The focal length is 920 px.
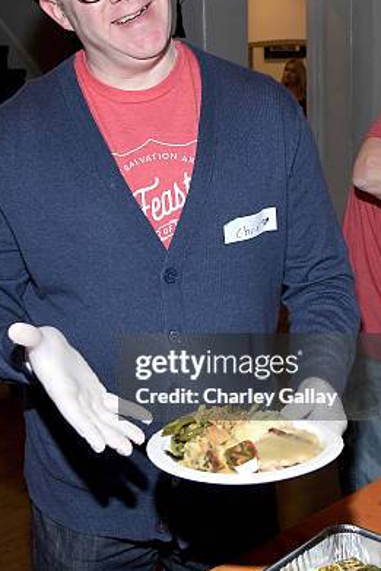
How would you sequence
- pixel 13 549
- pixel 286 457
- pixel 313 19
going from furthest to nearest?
pixel 313 19, pixel 13 549, pixel 286 457

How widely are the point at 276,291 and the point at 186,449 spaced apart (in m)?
0.51

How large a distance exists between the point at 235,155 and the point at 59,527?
2.36 ft

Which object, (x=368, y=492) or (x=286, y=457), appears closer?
(x=286, y=457)

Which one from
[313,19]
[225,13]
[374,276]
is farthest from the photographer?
[313,19]

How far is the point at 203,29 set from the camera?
494 centimetres

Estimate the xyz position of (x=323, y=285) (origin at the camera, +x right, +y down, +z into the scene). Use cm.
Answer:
(23, 0, 160)

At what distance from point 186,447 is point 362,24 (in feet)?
17.1

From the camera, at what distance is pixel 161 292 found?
4.89 ft

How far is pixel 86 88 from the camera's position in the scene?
159cm

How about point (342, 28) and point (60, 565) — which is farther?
point (342, 28)

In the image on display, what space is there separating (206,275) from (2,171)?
15.0 inches

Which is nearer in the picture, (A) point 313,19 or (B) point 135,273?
(B) point 135,273

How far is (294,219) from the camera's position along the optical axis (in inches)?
63.0

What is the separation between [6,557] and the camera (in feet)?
9.52

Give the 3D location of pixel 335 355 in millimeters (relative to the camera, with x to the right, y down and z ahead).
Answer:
(226, 109, 1446)

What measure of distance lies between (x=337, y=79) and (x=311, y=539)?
5051 mm

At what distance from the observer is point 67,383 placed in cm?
116

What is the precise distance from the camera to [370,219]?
219 centimetres

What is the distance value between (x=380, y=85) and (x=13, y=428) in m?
3.39

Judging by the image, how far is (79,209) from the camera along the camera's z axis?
1492mm

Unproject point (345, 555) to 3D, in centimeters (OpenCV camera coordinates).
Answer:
(22, 38, 131)

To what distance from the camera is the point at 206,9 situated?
4.93 metres
